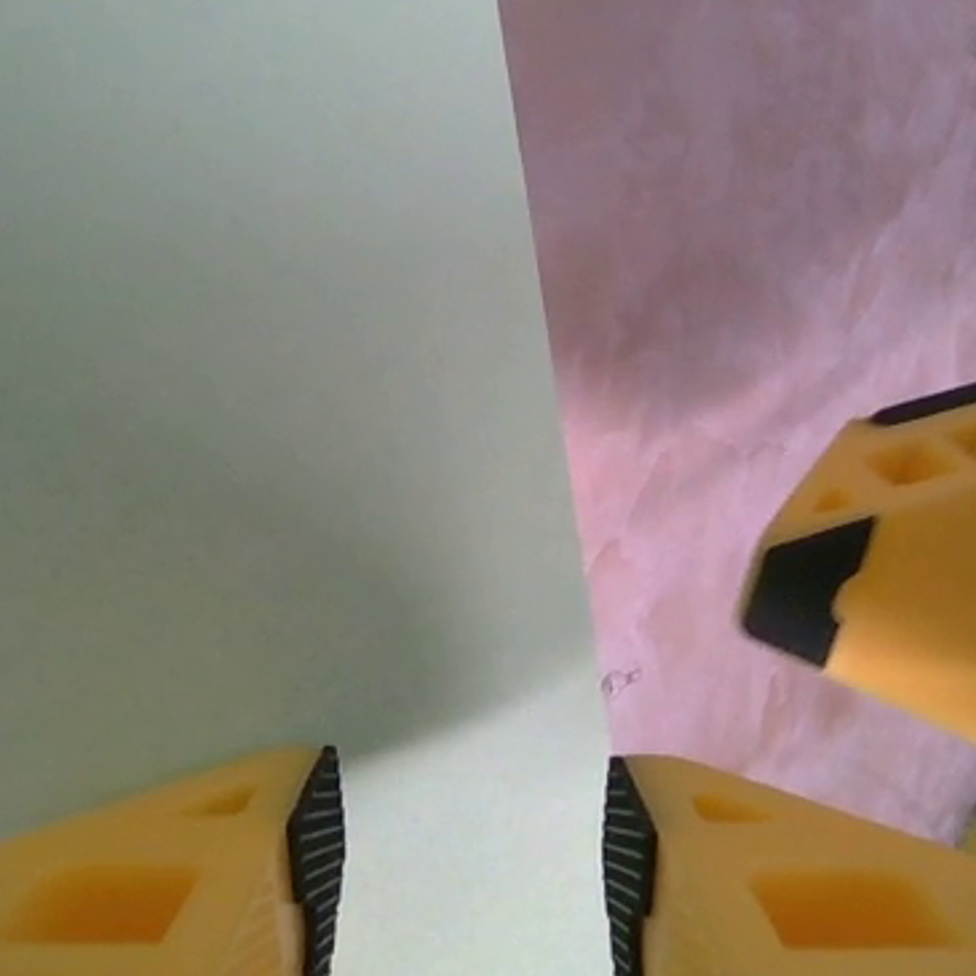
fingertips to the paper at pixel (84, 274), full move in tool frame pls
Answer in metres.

Shift 0.029m left, 0.047m up and 0.005m forward.

